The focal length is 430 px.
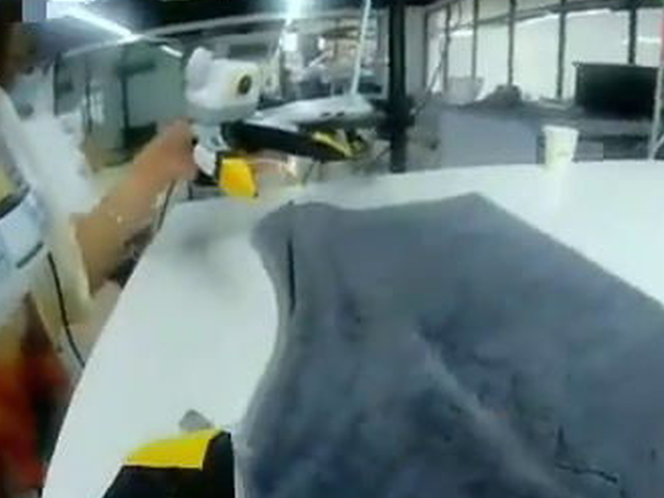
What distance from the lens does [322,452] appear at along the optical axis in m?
0.193

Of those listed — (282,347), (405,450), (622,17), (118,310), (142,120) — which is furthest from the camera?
(142,120)

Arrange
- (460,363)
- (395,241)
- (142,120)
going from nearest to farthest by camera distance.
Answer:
(460,363)
(395,241)
(142,120)

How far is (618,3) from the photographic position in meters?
2.925

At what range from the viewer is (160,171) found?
463 millimetres

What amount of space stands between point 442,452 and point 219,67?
419mm

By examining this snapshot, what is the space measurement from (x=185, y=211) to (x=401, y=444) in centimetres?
56.4

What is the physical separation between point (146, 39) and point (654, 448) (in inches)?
247.89

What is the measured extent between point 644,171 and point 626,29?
347.7 cm

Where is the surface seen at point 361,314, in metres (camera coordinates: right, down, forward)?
(0.021, 0.048, 0.310)

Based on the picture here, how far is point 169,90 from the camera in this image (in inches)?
204.87

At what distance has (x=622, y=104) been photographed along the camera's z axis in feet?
9.679

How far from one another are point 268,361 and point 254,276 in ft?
0.477

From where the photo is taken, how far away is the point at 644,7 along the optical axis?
2635 millimetres

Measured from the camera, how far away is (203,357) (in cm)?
29.1

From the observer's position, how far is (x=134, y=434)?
0.220 meters

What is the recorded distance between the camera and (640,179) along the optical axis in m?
0.682

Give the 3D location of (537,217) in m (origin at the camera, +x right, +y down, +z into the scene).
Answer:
(0.256, -0.040, 0.495)

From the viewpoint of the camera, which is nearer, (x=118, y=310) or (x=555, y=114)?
(x=118, y=310)

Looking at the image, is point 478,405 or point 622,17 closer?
point 478,405

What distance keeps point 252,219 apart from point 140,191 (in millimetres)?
169

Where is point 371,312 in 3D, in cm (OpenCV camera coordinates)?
(2.8, 4.6, 31.1)

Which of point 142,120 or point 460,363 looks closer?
point 460,363
